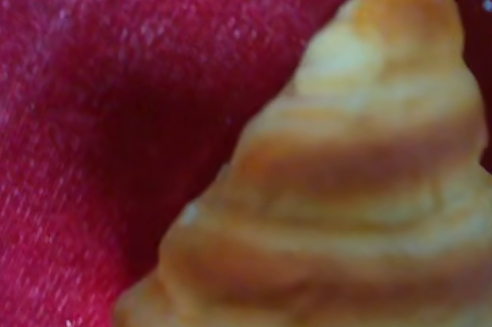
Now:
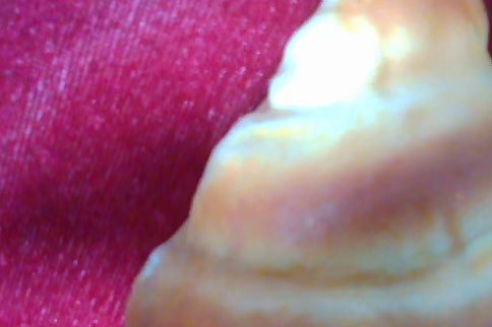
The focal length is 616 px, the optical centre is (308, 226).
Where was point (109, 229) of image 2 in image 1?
[107, 157]
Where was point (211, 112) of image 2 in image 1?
[203, 56]
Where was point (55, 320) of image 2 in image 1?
[50, 239]
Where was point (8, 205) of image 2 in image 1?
[17, 130]
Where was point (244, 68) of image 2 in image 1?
[239, 21]
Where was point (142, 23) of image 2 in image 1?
out of view
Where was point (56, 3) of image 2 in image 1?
out of view
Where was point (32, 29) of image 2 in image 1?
out of view
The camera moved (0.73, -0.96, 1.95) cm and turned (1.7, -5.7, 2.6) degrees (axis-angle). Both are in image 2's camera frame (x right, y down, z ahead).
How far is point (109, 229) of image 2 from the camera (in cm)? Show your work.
Same point in image 1: (107, 157)
Lens distortion: small
With the camera's turn undone = (107, 157) rotated by (-1.7, 5.7, -2.6) degrees = (171, 185)
Disparity in x = 171 - 109 = 62 px
Pixels from centre = 171 - 308 = -137 px
Depth = (focal length * move right - pixels from centre * move ahead) / disparity = (616 * 0.73 - (-137) * 1.95) / 62 = (449.68 - (-267.15)) / 62 = 716.83 / 62 = 11.6 cm
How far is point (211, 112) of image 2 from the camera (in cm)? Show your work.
Same point in image 1: (203, 56)
Lens distortion: small
With the camera's turn undone = (203, 56) rotated by (-1.7, 5.7, -2.6) degrees = (259, 81)
Disparity in x = 259 - 211 = 48 px
Pixels from centre = 259 - 308 = -49 px
Depth = (focal length * move right - pixels from centre * move ahead) / disparity = (616 * 0.73 - (-49) * 1.95) / 48 = (449.68 - (-95.55)) / 48 = 545.23 / 48 = 11.4 cm
